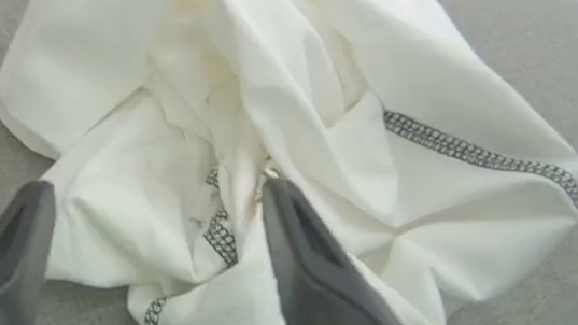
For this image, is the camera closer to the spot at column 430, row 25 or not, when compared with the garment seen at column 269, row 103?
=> nope
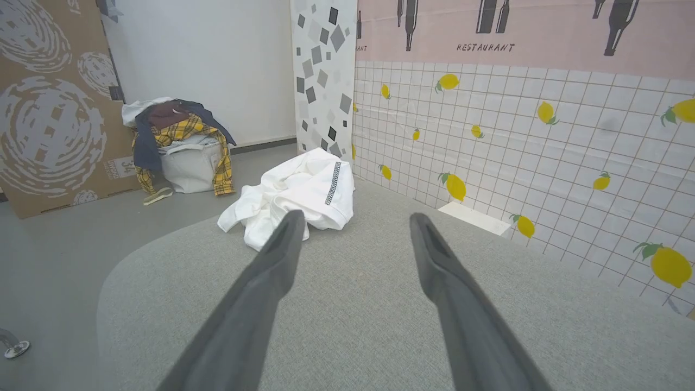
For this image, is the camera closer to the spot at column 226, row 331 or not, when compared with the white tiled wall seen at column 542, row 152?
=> yep
